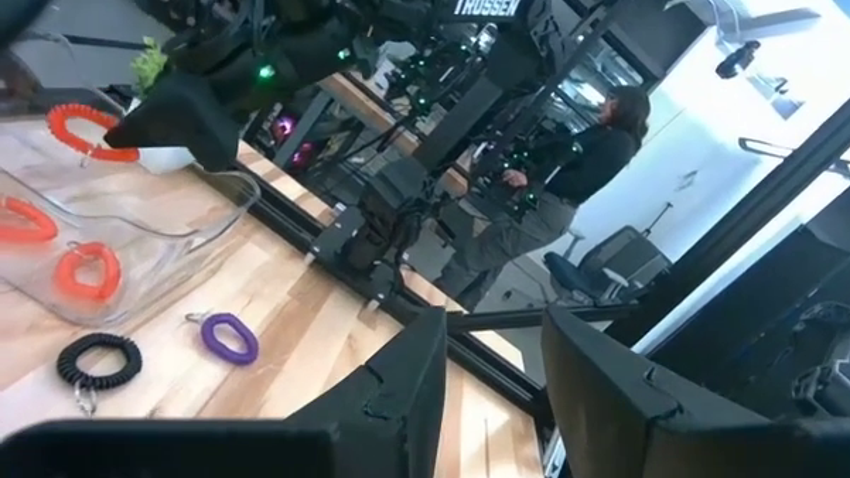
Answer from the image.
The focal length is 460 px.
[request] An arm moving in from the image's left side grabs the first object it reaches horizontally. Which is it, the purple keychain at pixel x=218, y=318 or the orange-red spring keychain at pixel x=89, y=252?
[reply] the orange-red spring keychain
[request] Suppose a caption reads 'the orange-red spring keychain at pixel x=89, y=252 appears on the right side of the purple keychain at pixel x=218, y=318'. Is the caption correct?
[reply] no
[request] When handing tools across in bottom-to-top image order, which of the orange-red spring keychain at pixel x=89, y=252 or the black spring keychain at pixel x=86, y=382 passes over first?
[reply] the black spring keychain
